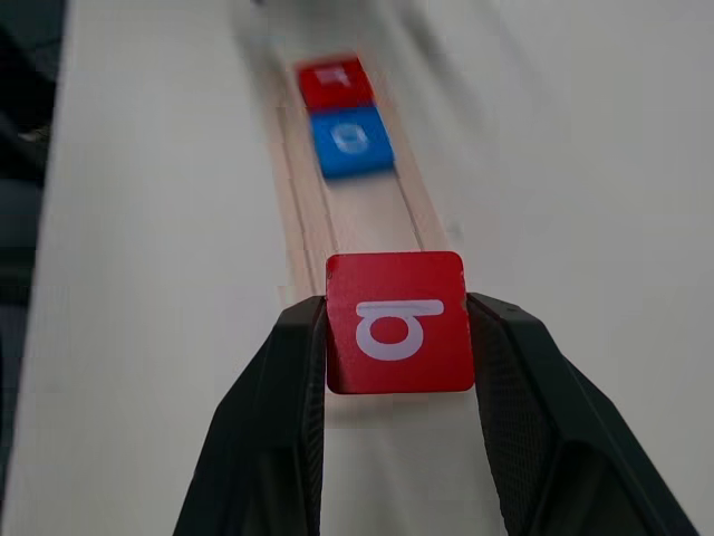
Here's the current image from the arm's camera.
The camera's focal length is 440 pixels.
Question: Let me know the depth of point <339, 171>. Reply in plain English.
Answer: The range from the camera to point <339, 171> is 17.7 cm.

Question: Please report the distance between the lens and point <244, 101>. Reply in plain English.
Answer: The estimated depth of point <244, 101> from the camera is 20.0 cm.

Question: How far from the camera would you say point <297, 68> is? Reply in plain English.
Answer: Point <297, 68> sits 20.5 cm from the camera.

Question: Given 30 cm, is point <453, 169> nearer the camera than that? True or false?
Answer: true

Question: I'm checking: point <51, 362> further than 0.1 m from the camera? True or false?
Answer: true

